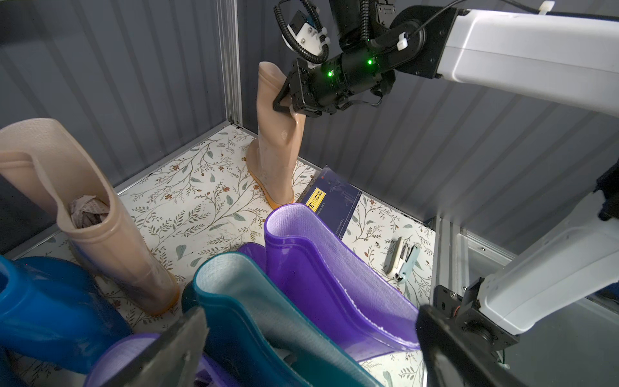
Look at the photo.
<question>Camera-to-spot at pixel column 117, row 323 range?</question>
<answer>28.6 cm.</answer>
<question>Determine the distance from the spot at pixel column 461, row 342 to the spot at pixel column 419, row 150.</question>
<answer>54.8 cm.</answer>
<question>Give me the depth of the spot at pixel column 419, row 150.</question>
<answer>54.7 cm.</answer>
